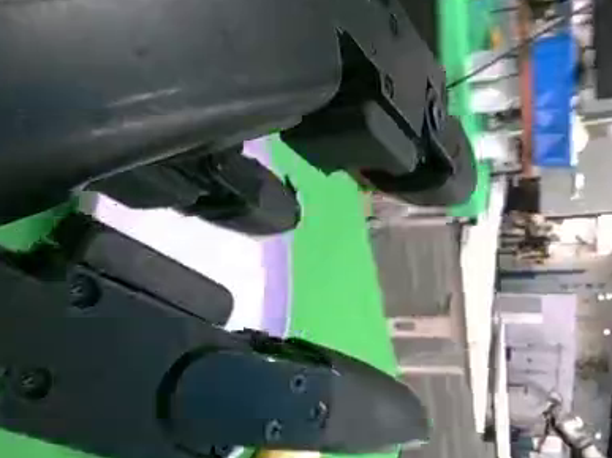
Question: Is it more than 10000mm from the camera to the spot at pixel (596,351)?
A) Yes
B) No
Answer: B) No

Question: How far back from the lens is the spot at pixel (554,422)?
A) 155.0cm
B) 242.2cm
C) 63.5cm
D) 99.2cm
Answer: B) 242.2cm

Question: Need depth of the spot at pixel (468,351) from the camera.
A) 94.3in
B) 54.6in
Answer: B) 54.6in

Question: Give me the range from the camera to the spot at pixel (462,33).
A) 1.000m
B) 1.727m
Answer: A) 1.000m

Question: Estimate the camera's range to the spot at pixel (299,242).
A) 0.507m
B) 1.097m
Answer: A) 0.507m

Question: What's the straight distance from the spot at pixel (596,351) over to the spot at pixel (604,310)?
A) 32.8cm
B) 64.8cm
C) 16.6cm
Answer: A) 32.8cm

